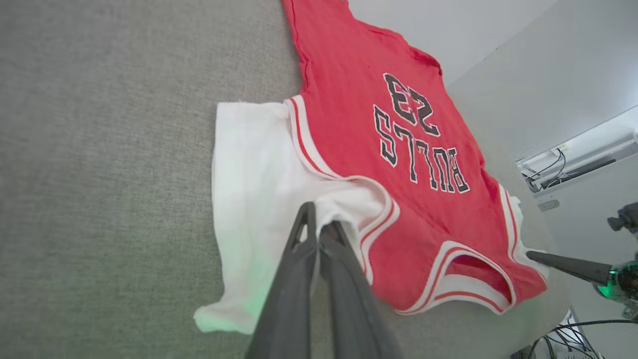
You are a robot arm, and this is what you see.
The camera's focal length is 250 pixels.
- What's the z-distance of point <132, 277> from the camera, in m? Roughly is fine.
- Roughly 0.11 m.
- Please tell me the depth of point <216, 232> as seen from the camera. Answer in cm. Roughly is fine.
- Roughly 13 cm.
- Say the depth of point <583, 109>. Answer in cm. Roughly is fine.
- Roughly 88 cm.
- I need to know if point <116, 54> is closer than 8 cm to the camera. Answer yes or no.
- No.
